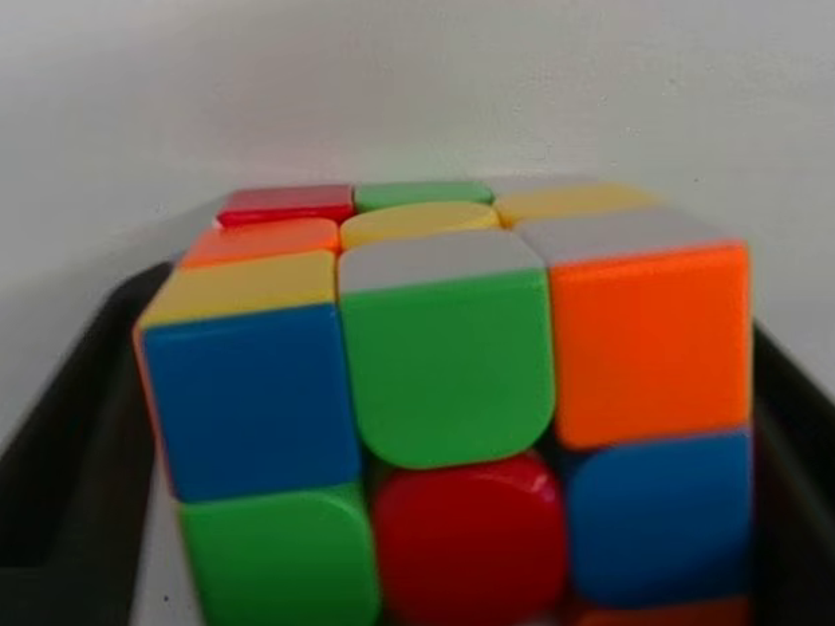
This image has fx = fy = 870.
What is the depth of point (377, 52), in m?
0.126
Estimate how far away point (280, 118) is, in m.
0.129
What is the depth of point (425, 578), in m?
0.084
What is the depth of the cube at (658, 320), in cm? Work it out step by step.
Real span ≈ 1.7 cm
Endpoints: (554, 335), (749, 308)
Apparent span = sqrt((749 - 554)^2 + (335 - 308)^2) = 197 px
Distance = focal length * real span / apparent span = 870 * 1.7 / 197 = 7.5 cm
